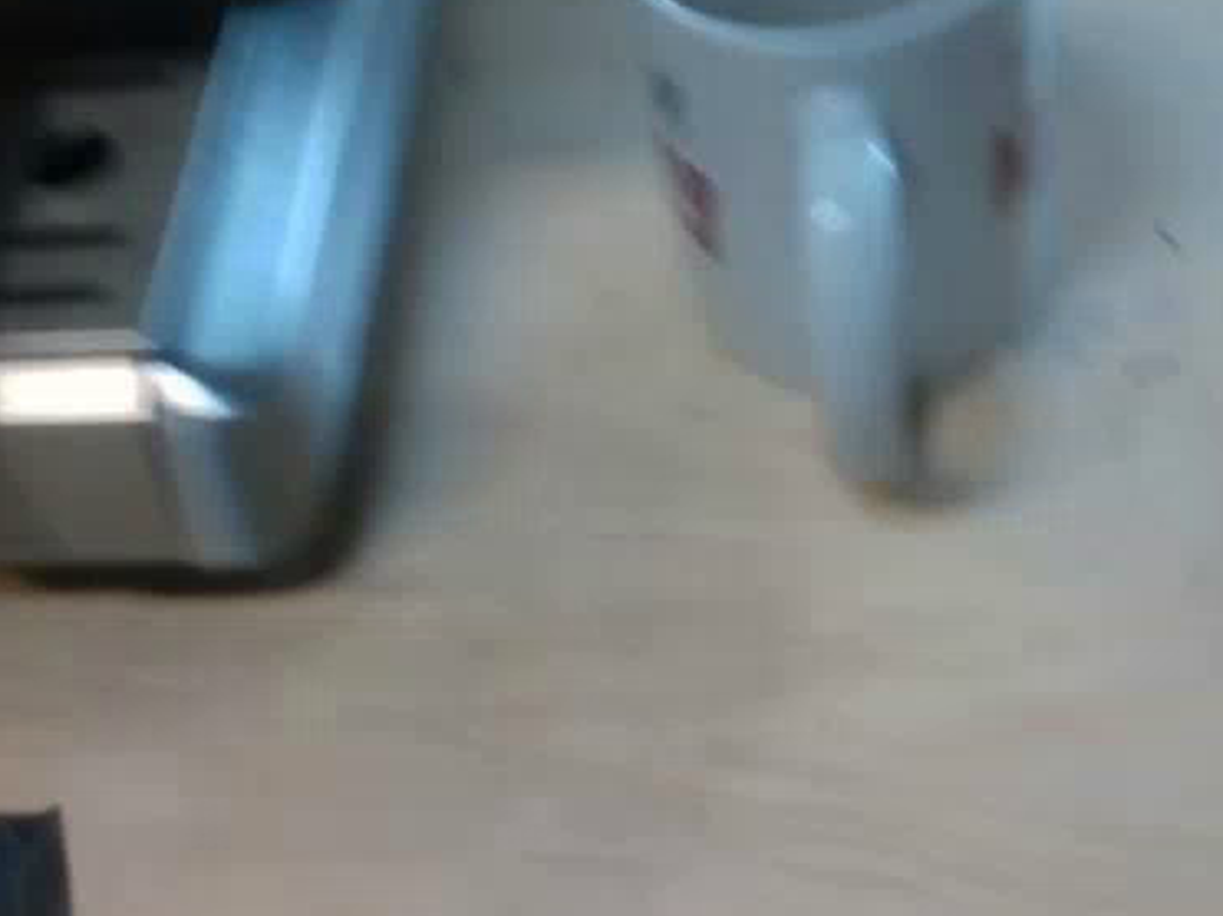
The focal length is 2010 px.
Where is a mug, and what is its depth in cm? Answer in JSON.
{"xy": [848, 97], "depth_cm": 36.1}
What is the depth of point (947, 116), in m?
0.374
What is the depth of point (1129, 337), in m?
0.429
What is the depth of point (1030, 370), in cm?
42.7
